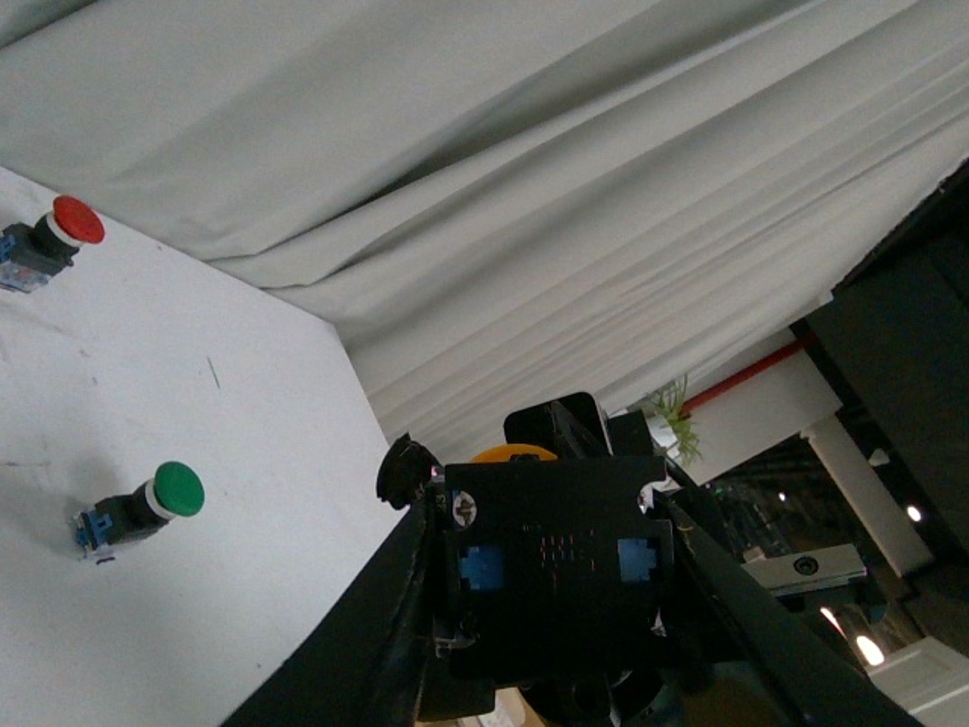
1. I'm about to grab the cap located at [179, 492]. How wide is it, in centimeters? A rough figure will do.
Around 3 centimeters, I'd say.
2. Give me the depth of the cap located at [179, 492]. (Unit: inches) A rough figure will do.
It's roughly 15 inches from the lens.
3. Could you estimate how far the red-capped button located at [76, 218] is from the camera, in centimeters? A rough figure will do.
42 centimeters.
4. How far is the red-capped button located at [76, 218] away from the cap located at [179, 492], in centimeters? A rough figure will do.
It comes to 21 centimeters.
